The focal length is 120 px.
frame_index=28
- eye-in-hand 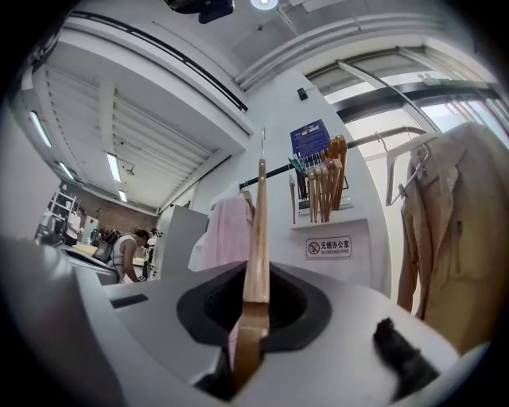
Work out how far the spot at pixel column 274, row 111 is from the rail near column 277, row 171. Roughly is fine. Roughly 138 centimeters
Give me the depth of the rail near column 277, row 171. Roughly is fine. Roughly 52 centimeters
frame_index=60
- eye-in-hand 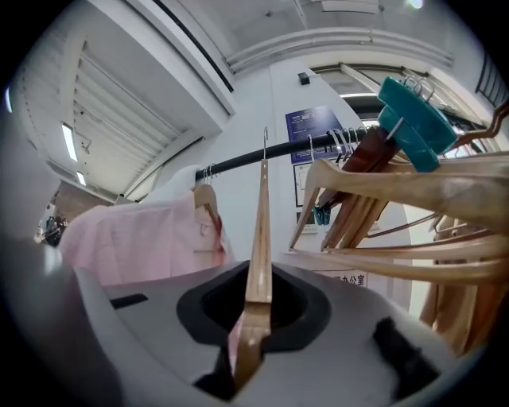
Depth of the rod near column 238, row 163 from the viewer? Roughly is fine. Roughly 27 centimeters
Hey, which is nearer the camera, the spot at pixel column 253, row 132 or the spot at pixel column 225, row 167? The spot at pixel column 225, row 167
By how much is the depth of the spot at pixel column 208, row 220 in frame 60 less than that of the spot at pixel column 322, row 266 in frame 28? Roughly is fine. 26 centimeters
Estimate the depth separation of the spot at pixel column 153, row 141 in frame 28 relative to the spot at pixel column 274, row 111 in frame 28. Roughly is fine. Roughly 21 centimeters
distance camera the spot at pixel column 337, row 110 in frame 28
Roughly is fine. Roughly 102 centimeters
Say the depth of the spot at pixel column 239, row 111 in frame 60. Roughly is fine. Roughly 111 centimeters
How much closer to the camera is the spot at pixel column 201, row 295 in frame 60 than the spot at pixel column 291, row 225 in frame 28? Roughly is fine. 69 centimeters
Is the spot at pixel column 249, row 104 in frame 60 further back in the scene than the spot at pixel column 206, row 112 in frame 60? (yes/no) Yes
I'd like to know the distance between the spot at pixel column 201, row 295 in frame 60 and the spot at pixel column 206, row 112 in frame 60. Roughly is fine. Roughly 125 centimeters
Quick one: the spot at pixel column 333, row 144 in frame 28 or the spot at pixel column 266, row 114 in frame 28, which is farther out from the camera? The spot at pixel column 266, row 114 in frame 28
